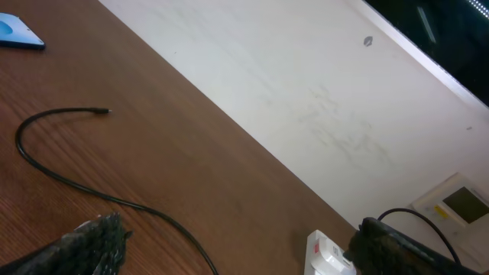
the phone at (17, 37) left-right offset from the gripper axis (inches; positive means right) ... -12.8
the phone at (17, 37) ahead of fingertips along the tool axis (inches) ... 12.0
